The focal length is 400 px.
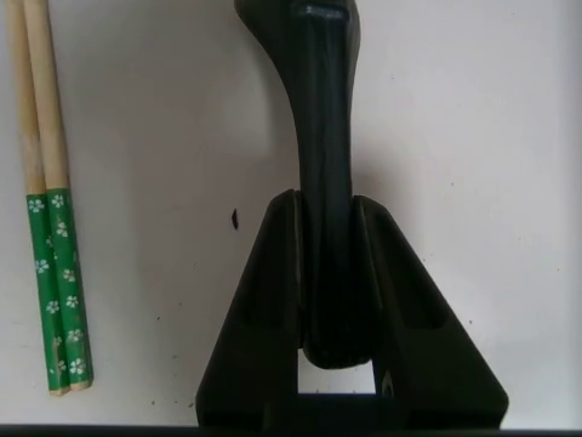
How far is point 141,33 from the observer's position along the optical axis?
0.166 m

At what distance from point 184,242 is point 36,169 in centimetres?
6.4

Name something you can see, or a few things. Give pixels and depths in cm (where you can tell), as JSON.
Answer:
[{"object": "long black utensil", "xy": [318, 98]}, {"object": "chopsticks", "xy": [46, 243], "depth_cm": 15.4}]

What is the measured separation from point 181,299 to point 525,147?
160 mm

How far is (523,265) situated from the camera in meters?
0.169

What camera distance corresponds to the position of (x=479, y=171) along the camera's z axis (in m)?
0.169

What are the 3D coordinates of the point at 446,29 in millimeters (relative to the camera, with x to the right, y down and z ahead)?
(66, -80, 165)

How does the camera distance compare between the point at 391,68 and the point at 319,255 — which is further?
the point at 391,68

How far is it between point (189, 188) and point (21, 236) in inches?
2.73

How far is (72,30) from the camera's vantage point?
0.538 feet

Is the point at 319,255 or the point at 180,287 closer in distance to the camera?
the point at 319,255

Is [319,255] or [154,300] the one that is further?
[154,300]

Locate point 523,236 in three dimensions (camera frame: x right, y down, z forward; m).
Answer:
(0.101, 0.008, 0.169)

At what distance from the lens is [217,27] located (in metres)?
0.167

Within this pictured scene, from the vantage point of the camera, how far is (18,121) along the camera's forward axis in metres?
0.161

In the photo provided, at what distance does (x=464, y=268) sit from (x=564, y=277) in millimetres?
44

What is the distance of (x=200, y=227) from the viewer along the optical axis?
0.164 metres

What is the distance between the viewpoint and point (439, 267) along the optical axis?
0.167 metres
